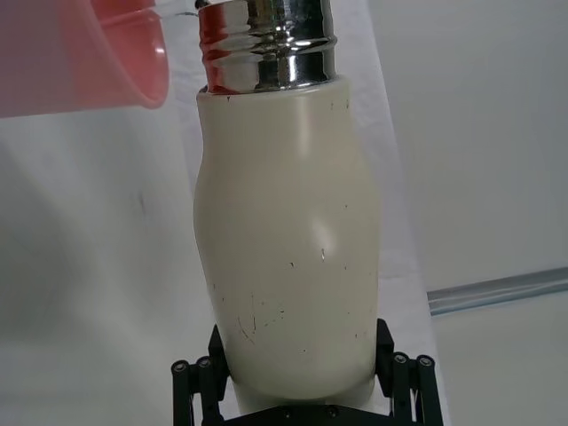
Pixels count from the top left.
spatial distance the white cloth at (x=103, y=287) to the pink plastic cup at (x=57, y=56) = 16.7 centimeters
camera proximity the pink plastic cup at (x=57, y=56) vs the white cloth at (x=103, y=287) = the pink plastic cup
